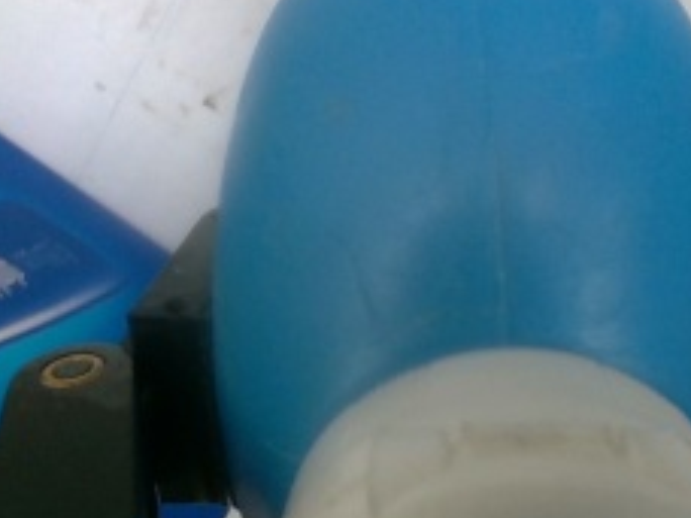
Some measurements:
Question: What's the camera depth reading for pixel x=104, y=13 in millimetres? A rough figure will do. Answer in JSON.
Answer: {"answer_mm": 323}

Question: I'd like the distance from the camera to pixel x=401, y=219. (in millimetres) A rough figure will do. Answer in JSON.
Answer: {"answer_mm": 69}

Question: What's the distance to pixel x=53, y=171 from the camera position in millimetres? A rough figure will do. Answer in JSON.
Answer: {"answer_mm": 352}

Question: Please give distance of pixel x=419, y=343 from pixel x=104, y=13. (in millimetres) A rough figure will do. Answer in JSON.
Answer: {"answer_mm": 313}

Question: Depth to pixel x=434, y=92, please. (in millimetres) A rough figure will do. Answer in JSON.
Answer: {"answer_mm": 71}

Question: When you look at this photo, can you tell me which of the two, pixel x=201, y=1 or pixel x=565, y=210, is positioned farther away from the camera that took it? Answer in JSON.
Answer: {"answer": "pixel x=201, y=1"}

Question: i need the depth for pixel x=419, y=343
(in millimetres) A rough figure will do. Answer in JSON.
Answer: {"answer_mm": 67}

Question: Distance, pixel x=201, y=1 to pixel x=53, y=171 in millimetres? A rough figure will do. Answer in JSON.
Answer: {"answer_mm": 121}

